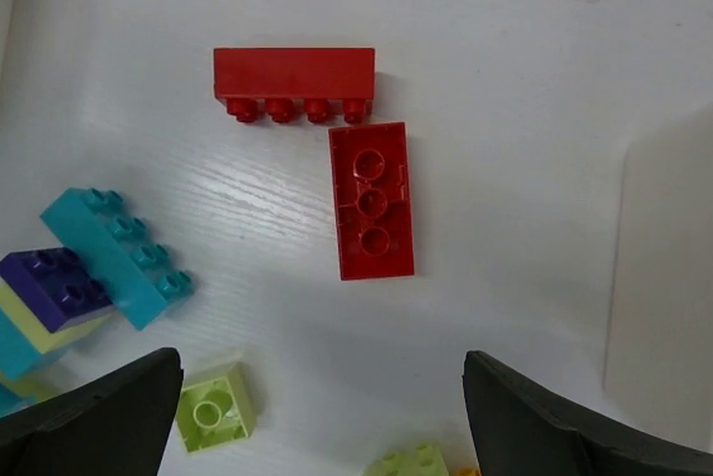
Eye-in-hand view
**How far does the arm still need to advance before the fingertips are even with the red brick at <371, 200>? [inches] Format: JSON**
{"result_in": 3.3}

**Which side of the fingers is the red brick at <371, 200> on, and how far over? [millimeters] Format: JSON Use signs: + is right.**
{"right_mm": 19}

